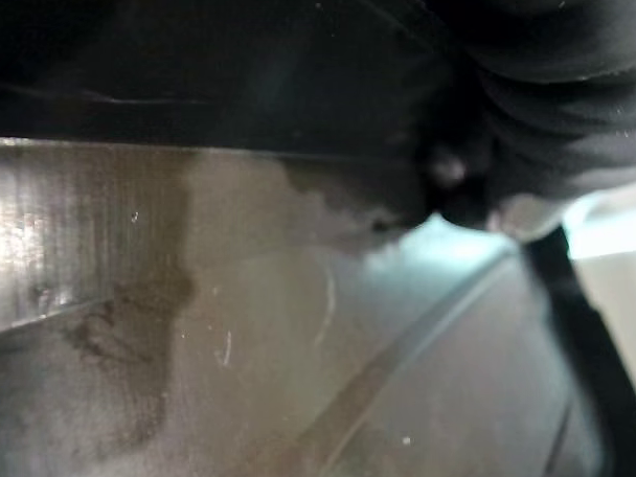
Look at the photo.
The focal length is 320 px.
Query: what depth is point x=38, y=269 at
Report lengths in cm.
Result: Its depth is about 5.2 cm.
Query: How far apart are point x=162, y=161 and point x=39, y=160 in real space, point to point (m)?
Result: About 0.019 m.
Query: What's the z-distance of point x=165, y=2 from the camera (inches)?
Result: Somewhere near 1.7 in.
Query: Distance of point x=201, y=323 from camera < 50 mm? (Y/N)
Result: N.
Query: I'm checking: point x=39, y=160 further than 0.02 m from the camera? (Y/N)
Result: Y.
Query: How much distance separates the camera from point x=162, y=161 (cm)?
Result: I'd estimate 6.6 cm.
